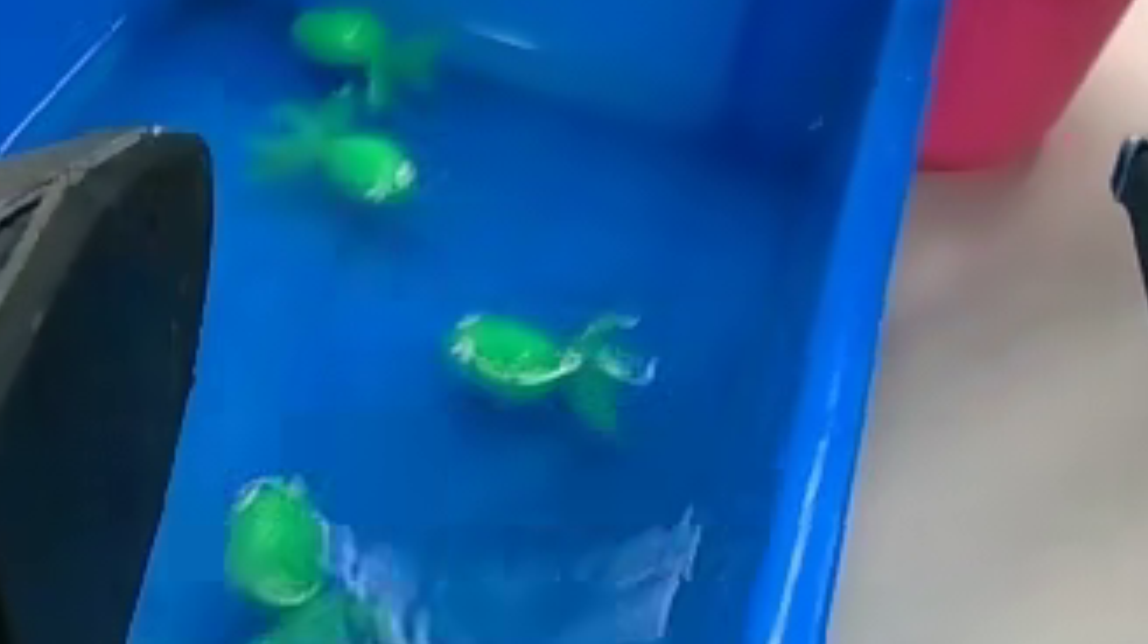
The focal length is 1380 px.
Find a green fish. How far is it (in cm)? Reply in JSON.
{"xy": [509, 358], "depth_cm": 26.0}
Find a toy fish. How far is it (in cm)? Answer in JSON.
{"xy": [362, 166], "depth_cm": 29.7}
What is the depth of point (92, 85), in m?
0.306
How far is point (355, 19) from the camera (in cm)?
32.0
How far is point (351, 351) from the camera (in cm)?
26.5
